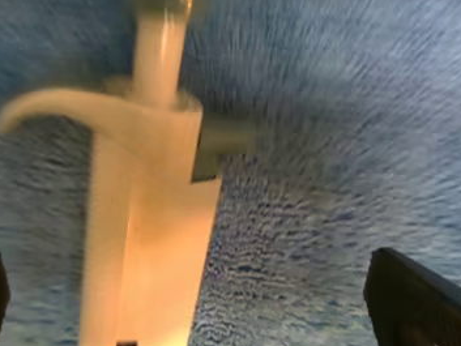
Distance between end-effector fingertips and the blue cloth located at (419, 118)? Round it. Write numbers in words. three inches
